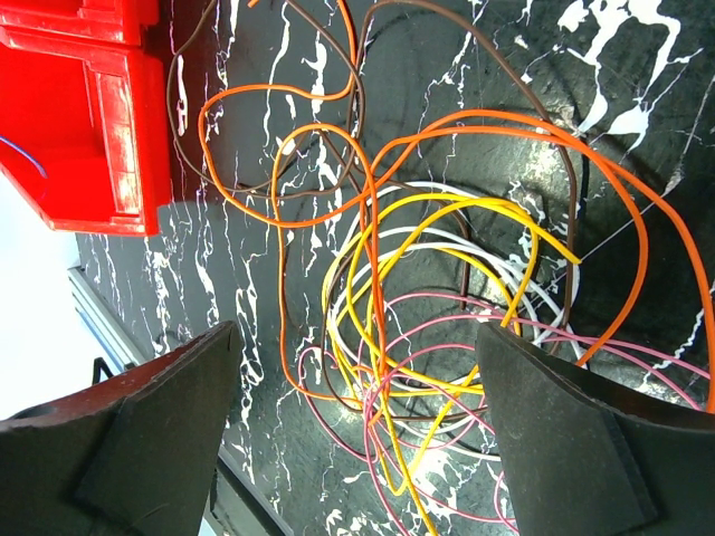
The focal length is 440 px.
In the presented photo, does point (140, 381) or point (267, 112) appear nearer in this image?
point (140, 381)

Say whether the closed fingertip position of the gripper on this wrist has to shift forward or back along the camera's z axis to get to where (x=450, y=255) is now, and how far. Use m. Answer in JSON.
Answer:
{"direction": "forward", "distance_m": 0.023}

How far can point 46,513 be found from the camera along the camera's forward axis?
0.202 feet

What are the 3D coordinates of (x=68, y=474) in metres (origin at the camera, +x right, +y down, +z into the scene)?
(-0.043, 0.029, 0.063)

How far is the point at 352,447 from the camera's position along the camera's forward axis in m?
0.259

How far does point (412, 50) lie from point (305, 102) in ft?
0.209

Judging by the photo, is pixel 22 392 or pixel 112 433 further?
pixel 22 392

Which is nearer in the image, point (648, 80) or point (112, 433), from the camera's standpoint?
point (112, 433)

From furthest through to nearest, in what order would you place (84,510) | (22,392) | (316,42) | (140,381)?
(22,392) > (316,42) > (140,381) > (84,510)

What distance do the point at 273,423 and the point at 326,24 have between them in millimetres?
262

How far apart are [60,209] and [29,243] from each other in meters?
0.374

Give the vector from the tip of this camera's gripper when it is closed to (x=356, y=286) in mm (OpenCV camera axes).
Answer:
(-1, -13, 65)

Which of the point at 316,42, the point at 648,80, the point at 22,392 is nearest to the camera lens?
the point at 648,80

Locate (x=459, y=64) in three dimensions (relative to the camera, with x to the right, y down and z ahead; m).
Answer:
(0.033, -0.071, 0.147)

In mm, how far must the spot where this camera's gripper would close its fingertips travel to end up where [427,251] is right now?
50

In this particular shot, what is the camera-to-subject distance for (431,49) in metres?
0.153

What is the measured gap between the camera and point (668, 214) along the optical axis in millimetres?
117

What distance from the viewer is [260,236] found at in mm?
261

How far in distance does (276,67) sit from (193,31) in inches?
3.10

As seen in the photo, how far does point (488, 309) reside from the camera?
0.167 metres

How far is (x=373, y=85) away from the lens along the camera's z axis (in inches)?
6.86

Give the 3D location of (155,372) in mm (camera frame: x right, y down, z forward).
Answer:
(-47, 23, 98)

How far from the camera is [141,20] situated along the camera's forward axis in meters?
0.252

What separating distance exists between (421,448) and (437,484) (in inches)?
1.10

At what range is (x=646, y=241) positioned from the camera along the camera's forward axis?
0.122 m

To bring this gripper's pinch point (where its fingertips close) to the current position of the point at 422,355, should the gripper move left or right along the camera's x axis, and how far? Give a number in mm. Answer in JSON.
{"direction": "right", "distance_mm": 29}

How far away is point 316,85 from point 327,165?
1.40 inches
